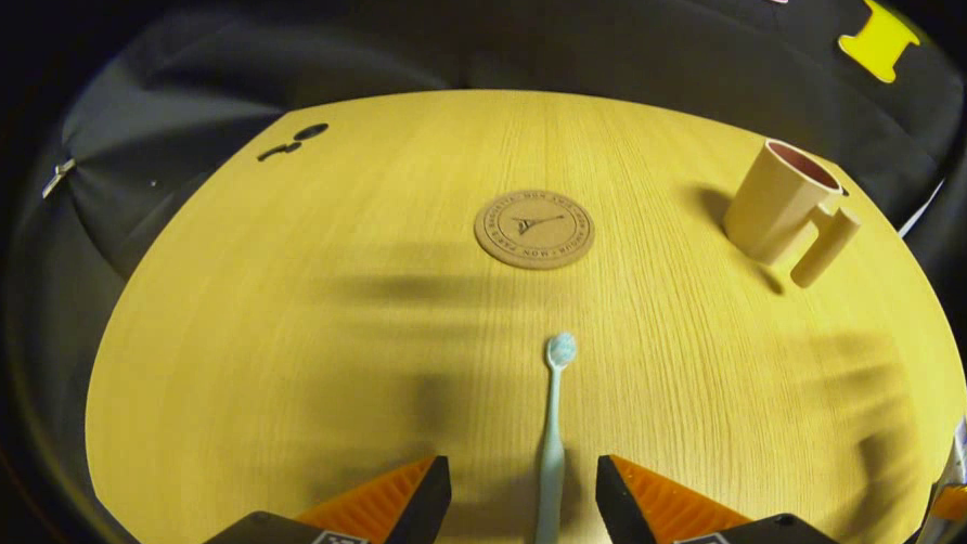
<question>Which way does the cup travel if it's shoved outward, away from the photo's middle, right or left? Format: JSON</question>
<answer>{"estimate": "right"}</answer>
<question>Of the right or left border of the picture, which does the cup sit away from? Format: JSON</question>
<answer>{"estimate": "left"}</answer>
